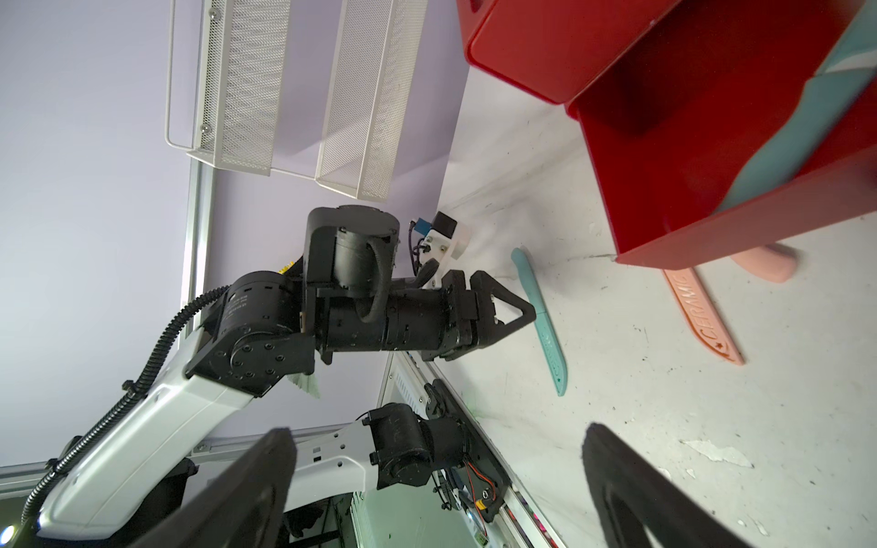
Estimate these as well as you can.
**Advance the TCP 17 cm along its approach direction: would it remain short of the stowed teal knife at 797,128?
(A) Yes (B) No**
(B) No

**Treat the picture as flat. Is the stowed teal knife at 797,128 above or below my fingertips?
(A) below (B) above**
(B) above

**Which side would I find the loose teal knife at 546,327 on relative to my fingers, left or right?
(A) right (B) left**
(A) right

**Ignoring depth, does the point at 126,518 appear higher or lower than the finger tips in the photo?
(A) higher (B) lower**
(B) lower

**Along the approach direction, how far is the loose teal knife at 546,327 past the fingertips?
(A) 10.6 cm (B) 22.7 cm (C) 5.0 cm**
(B) 22.7 cm

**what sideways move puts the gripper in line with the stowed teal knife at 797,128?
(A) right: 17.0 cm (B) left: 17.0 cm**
(A) right: 17.0 cm

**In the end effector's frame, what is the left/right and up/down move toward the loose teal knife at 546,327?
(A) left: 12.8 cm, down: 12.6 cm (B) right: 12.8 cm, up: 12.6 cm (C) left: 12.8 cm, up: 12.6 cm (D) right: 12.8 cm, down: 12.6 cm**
(D) right: 12.8 cm, down: 12.6 cm

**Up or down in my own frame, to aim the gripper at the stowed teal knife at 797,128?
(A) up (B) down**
(A) up

